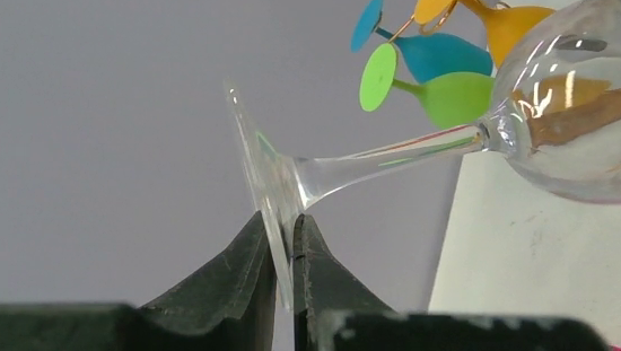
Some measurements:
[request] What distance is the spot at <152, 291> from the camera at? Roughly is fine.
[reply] about 67 cm
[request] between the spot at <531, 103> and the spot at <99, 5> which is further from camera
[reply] the spot at <99, 5>
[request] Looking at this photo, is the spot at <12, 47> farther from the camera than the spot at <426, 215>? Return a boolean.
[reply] false
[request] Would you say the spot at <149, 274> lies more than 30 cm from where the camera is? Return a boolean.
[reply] true
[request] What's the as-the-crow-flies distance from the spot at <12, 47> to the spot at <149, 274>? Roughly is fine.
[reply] about 35 cm
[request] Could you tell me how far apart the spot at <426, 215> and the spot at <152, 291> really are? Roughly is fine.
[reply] about 48 cm
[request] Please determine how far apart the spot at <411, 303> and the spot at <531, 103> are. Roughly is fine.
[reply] about 75 cm
